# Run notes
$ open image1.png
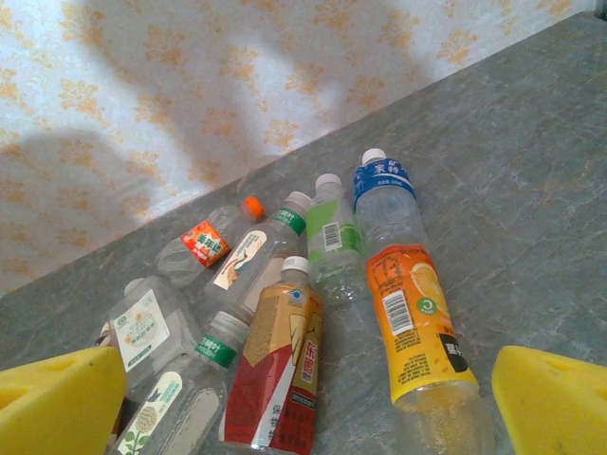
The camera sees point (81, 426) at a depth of 3 inches.
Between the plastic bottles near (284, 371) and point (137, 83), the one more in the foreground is the plastic bottles near (284, 371).
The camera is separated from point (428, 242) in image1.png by 15 inches.
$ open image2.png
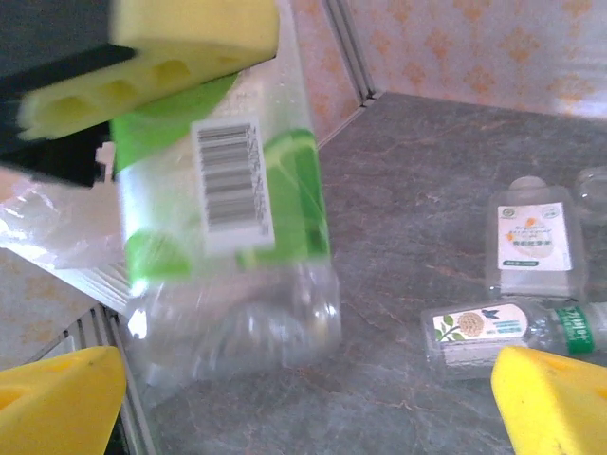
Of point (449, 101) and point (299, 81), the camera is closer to point (299, 81).
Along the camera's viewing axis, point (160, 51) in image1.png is 19 inches out.
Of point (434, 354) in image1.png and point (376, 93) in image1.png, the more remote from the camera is point (376, 93) in image1.png.
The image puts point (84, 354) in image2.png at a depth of 3 inches.
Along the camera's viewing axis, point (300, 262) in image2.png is 4 inches out.
